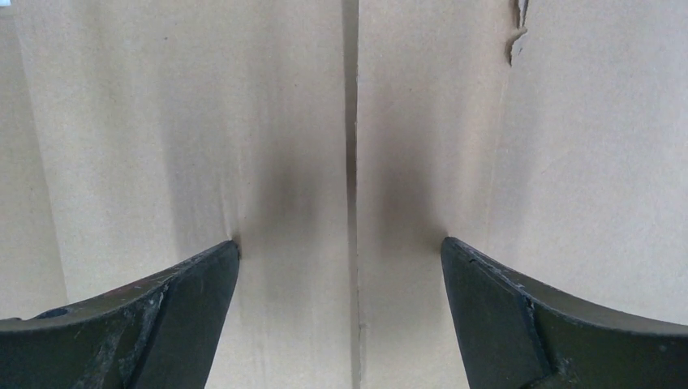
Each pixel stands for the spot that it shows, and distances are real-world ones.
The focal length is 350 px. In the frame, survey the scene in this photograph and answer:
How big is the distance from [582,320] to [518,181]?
0.282 feet

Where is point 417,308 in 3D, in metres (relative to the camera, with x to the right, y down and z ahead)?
(0.033, 0.050, 0.158)

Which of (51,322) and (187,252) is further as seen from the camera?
(187,252)

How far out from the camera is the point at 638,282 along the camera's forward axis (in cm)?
15.3

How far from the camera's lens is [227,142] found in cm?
14.3

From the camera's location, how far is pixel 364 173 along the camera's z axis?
0.143m

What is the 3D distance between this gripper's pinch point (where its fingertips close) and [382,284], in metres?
0.028

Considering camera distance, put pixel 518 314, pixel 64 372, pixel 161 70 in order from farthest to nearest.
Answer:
pixel 161 70
pixel 518 314
pixel 64 372

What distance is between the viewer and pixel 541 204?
14.6 centimetres

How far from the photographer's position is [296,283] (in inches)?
6.14

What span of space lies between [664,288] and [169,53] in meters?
0.232

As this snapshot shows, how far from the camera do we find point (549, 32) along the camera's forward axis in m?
0.133

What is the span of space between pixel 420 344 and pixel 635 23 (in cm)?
15.8

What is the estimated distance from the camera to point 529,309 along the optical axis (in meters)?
0.080

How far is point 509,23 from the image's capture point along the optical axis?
132 millimetres

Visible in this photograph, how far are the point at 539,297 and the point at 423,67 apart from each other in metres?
0.091

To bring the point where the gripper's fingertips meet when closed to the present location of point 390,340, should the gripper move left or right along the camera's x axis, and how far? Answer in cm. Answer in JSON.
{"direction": "right", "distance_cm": 2.5}

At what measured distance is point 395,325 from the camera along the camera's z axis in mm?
160

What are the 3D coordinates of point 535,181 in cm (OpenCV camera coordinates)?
(7.9, -0.6, 14.4)

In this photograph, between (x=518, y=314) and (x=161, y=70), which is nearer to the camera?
(x=518, y=314)

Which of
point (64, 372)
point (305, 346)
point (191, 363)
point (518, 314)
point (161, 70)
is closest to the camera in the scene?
point (64, 372)

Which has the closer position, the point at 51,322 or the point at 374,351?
the point at 51,322

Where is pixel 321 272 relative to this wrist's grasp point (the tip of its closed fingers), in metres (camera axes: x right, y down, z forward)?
(-0.006, 0.013, 0.006)

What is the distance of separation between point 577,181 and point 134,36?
18.7 cm

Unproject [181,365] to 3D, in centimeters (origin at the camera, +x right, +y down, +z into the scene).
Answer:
(-4.8, 4.9, 10.2)

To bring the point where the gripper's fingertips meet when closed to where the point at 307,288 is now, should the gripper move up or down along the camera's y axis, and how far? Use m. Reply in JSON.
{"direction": "down", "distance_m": 0.020}
